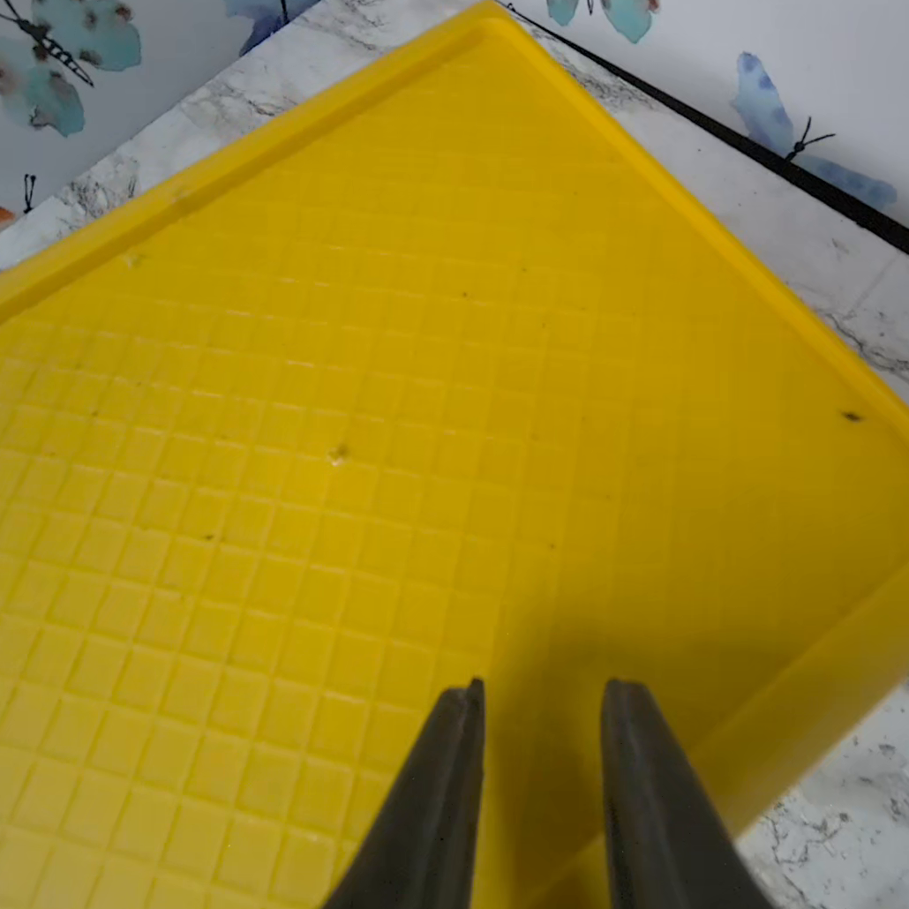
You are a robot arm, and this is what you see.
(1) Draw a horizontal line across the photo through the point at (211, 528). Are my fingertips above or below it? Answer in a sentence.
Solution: In the photo, the fingertips are below the point at (211, 528).
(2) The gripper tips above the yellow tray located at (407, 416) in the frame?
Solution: No.
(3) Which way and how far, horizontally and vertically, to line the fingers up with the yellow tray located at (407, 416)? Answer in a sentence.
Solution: For the TCP to aim directly at the yellow tray, the required in-plane correction is 0.027 meters to the left and 0.026 meters up.
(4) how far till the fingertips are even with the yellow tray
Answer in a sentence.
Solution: The yellow tray lies ahead of the gripper tips, along the gripper axis, by 0.049 meters.
